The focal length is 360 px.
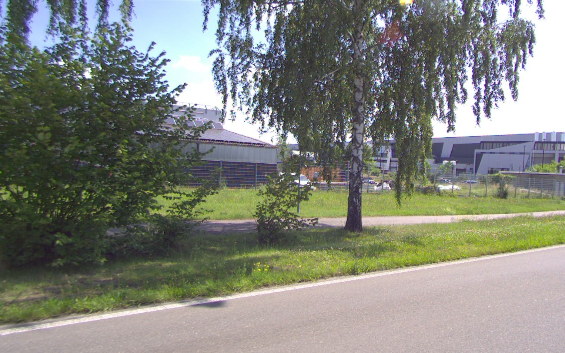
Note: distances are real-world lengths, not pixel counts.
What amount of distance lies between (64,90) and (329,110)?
608 centimetres

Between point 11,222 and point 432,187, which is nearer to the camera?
point 11,222

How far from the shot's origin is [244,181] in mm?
23838

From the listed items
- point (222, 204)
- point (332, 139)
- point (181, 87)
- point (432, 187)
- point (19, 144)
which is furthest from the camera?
point (432, 187)

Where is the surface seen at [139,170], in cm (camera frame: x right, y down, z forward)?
(-249, -10, 642)

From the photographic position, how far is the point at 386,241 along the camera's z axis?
26.0 feet

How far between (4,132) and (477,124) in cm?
1108

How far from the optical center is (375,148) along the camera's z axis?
1173 cm

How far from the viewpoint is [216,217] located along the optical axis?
13.3 meters

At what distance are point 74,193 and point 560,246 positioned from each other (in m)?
10.3

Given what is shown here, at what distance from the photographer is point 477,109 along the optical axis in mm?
10603

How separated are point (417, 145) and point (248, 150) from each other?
1840cm

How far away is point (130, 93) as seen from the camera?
20.7 feet

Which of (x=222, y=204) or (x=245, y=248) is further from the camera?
(x=222, y=204)

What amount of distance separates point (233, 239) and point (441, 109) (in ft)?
27.4

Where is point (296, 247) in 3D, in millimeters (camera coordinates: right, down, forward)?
(286, 1429, 7632)

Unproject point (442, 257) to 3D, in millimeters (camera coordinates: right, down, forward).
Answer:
(3144, 1528, 7078)

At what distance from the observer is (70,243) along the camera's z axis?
5998 millimetres

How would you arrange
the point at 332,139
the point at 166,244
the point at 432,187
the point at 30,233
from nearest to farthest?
1. the point at 30,233
2. the point at 166,244
3. the point at 332,139
4. the point at 432,187

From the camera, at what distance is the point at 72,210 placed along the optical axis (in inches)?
239

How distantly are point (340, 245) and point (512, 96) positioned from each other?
7352 mm

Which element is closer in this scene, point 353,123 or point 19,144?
point 19,144

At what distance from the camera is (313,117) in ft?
29.1
